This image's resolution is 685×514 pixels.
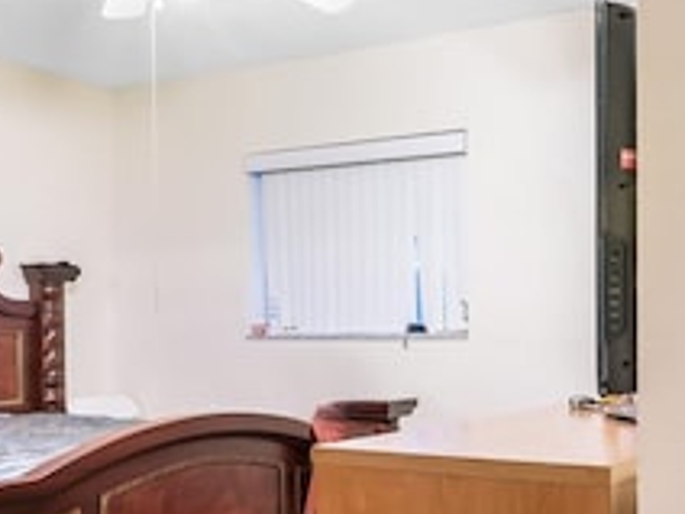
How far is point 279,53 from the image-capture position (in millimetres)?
4504

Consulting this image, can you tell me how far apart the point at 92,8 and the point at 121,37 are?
0.40m

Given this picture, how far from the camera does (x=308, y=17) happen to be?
3932mm

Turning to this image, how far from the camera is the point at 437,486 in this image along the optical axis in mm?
1049

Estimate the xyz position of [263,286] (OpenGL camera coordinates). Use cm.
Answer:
(-36, -16, -474)

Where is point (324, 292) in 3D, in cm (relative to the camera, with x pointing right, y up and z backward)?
(-6, -18, -452)

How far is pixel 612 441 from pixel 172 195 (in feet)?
13.4

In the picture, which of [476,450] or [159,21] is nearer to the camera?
[476,450]

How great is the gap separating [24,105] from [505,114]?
2.36 m

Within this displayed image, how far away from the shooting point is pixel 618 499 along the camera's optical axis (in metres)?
0.93

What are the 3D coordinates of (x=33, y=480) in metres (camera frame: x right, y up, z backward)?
(-0.76, -0.57, -2.47)

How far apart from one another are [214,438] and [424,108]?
72.3 inches

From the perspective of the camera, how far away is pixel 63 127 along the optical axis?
16.5ft

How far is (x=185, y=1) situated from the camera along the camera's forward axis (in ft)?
12.4

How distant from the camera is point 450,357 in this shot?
4057 mm

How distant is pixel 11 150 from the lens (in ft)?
15.8

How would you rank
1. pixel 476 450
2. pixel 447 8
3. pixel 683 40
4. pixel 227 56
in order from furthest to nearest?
pixel 227 56, pixel 447 8, pixel 476 450, pixel 683 40

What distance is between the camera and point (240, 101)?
4799 mm

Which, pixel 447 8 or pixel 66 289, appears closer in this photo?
pixel 447 8

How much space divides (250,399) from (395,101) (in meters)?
1.64

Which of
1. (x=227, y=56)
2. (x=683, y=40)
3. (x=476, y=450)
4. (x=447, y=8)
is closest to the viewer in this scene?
(x=683, y=40)

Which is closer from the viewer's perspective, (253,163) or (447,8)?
(447,8)

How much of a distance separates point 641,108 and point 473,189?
10.5 feet
